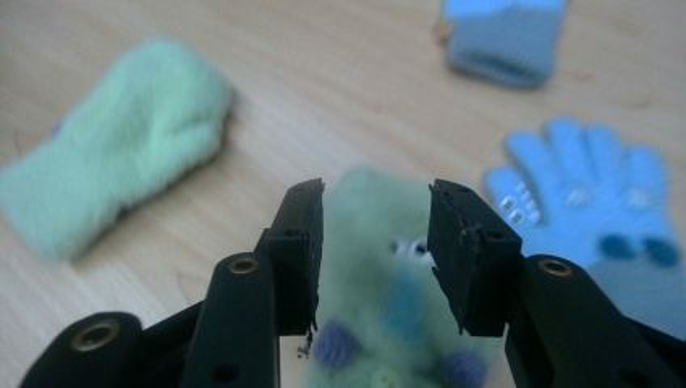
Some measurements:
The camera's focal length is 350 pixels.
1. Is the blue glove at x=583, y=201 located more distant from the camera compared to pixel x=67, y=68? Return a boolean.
false
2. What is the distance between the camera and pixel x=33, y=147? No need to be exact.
0.18 metres
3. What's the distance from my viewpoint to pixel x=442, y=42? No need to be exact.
0.22 metres
